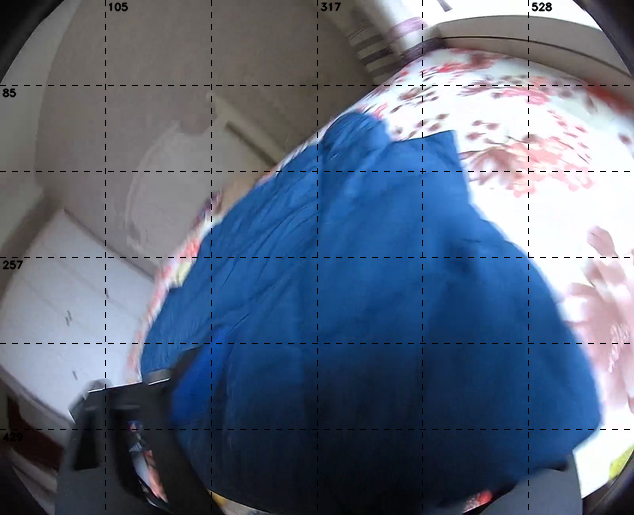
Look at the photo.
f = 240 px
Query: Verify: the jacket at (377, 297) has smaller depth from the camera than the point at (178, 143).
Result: yes
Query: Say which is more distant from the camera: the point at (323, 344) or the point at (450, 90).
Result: the point at (450, 90)
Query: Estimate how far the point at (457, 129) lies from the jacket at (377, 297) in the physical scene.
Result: roughly 195 mm
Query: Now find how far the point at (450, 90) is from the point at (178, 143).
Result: roughly 1404 mm
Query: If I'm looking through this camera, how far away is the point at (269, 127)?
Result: roughly 1120 mm
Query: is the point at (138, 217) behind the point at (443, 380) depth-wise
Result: yes
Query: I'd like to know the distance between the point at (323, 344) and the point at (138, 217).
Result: roughly 2004 mm
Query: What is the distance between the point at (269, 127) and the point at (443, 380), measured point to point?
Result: roughly 1331 mm
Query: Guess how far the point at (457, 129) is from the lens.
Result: roughly 180 mm
